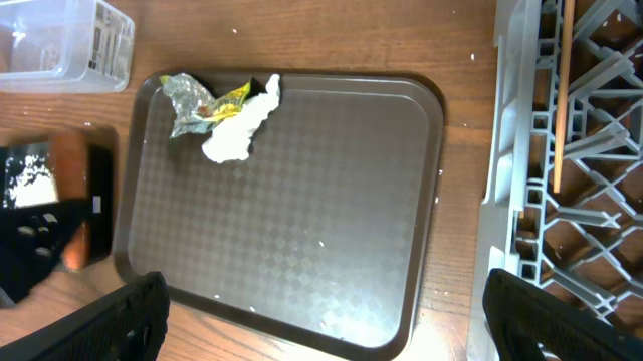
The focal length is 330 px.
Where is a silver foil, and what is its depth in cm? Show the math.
Location: (191, 96)
Edge pixels: (185, 75), (194, 132)
Size in pixels = √((194 - 185)² + (132 - 75)²) = 58 px
True size ≈ 7.7 cm
Depth = focal length × true size / size in pixels = 330 × 7.7 / 58 = 43.8 cm
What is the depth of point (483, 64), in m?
0.32
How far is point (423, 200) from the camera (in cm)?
33.3
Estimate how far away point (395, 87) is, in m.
0.35
